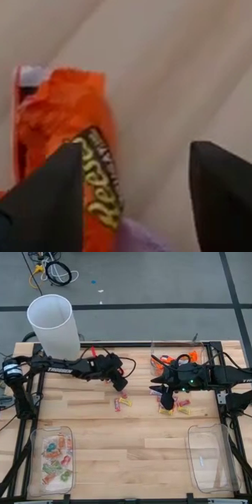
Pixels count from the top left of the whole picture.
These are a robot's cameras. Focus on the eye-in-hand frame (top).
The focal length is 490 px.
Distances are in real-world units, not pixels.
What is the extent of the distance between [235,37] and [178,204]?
0.064 meters

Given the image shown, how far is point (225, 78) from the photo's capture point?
177 mm

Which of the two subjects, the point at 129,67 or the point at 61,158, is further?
the point at 129,67

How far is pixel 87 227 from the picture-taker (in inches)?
5.37

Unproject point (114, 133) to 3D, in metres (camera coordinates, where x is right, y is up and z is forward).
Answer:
(-0.004, -0.002, 0.164)

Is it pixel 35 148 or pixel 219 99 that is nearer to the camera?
pixel 35 148

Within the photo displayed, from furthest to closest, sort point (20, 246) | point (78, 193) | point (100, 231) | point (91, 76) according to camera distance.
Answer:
point (91, 76), point (100, 231), point (78, 193), point (20, 246)

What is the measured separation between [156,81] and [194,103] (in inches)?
0.60

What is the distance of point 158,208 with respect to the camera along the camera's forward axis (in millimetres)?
165

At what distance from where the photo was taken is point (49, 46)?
175 millimetres

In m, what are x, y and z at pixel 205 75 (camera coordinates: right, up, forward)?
(0.028, 0.018, 0.176)

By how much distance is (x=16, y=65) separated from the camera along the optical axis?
17.3 centimetres

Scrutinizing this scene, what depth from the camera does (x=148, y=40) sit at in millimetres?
178

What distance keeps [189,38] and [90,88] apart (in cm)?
4.3

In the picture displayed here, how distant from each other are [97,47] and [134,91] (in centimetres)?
2.1

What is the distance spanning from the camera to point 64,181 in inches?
3.33

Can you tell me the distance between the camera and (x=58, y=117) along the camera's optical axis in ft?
0.499
